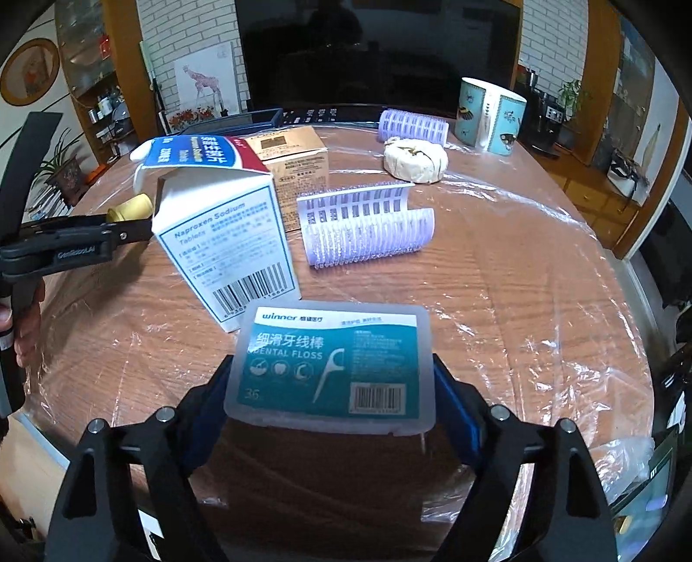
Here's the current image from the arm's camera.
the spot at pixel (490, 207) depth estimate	19.4 centimeters
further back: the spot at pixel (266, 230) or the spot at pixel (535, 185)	the spot at pixel (535, 185)
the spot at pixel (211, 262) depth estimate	9.2 centimeters
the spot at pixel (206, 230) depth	8.1 centimeters
